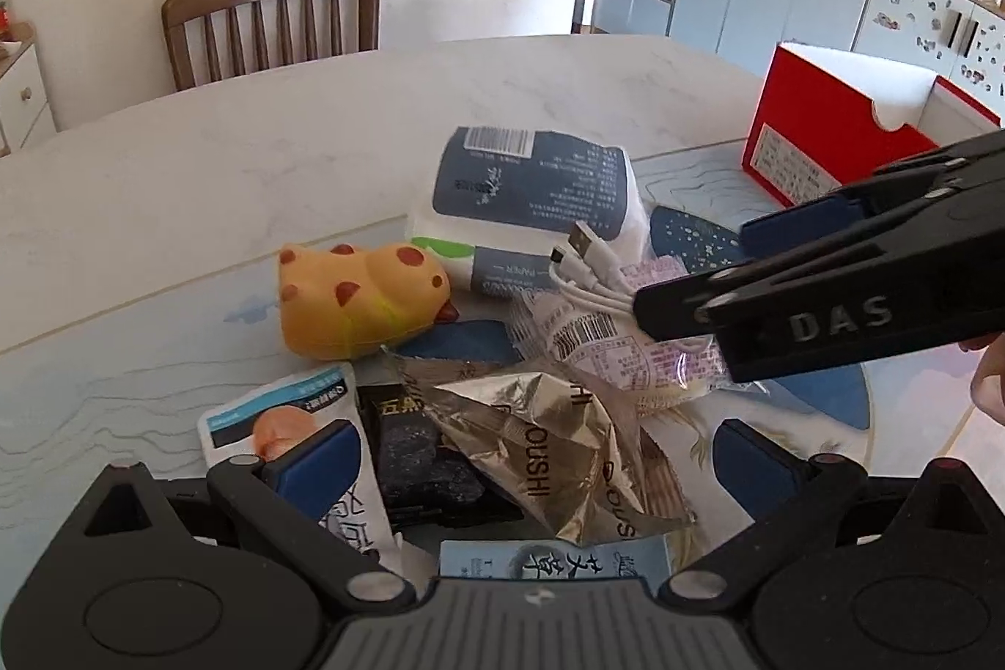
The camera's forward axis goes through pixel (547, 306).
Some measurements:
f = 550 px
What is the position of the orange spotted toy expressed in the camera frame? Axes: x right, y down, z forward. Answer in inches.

-2.7, 0.0, 8.1

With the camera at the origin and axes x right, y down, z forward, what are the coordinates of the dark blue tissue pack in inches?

-0.1, -2.1, 10.2

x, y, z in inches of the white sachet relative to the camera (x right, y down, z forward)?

-3.6, 1.8, 7.8

